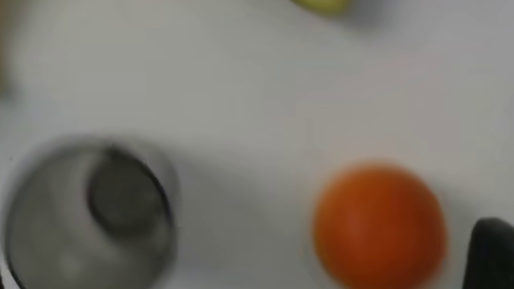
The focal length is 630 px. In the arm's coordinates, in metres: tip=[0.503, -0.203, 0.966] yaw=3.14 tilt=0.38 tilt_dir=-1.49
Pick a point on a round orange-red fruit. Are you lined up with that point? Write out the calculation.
Round orange-red fruit: pixel (380, 227)
Going straight down, the gripper lands at: (217, 124)
Error right in the image ≈ 0.080 m
Error up in the image ≈ -0.046 m
Image right, in the arm's axes = (cos(yaw), sin(yaw)) = (cos(3.14), sin(3.14)) = (-1.000, 0.002)
Image up, in the arm's axes = (-sin(yaw), cos(yaw)) = (-0.002, -1.000)
Move = error right × image right + error up × image up = 0.080 × (-1.000, 0.002) + (-0.046) × (-0.002, -1.000) = (-0.080, 0.046) m
Target = tip + move = (0.503, -0.203) + (-0.080, 0.046) = (0.423, -0.157) m
Distance to move = √((-0.080)² + 0.046²) = 0.092 m
Lined up (within 0.02 m)? 0.092 ≥ 0.02, so no
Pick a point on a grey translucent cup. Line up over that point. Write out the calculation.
Grey translucent cup: pixel (91, 227)
Going straight down, the gripper lands at: (217, 124)
Error right in the image ≈ -0.060 m
Error up in the image ≈ -0.043 m
Image right, in the arm's axes = (cos(yaw), sin(yaw)) = (cos(3.14), sin(3.14)) = (-1.000, 0.002)
Image up, in the arm's axes = (-sin(yaw), cos(yaw)) = (-0.002, -1.000)
Move = error right × image right + error up × image up = -0.060 × (-1.000, 0.002) + (-0.043) × (-0.002, -1.000) = (0.060, 0.043) m
Target = tip + move = (0.503, -0.203) + (0.060, 0.043) = (0.563, -0.160) m
Distance to move = √(0.060² + 0.043²) = 0.074 m
Lined up before the move (within 0.02 m)? 0.074 ≥ 0.02, so no
